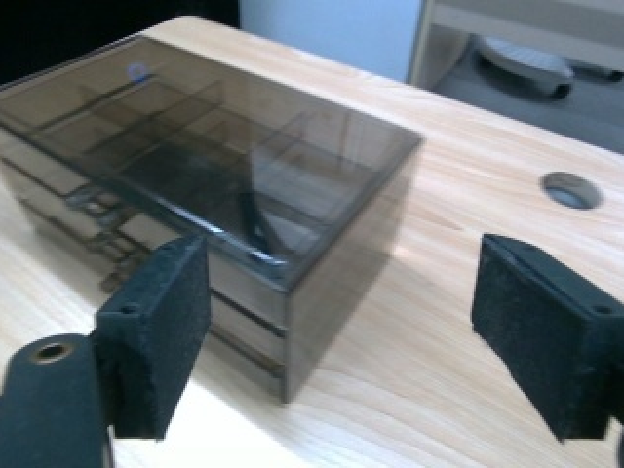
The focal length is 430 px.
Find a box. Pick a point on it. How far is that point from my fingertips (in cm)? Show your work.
Where the fingertips would meet: at (340, 258), depth ≈ 11.2 cm
Box: at (155, 147), depth ≈ 27.2 cm
Forward = object depth - fingertip depth = 27.2 - 11.2 = 16.0 cm
Right of the fingertips ≈ -10.7 cm
Down from the fingertips ≈ -6.2 cm
Straight-line distance = sqrt(forward^2 + right^2 + down^2) = sqrt(16.0^2 + (-10.7)^2 + (-6.2)^2) = 20.2 cm
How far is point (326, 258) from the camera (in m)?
0.18
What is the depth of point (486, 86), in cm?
163.3
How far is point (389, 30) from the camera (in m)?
1.35
